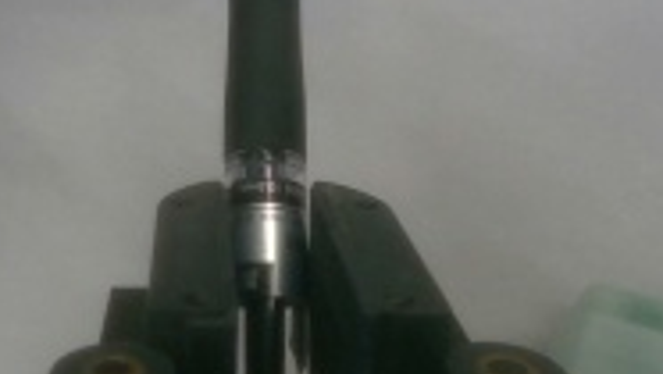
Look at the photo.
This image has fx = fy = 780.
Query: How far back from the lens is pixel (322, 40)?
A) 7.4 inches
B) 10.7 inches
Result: A
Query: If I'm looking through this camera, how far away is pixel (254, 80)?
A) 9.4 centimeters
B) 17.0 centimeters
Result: A
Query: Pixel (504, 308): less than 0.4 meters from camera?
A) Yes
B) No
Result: A
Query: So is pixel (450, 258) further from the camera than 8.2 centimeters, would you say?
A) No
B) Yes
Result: B
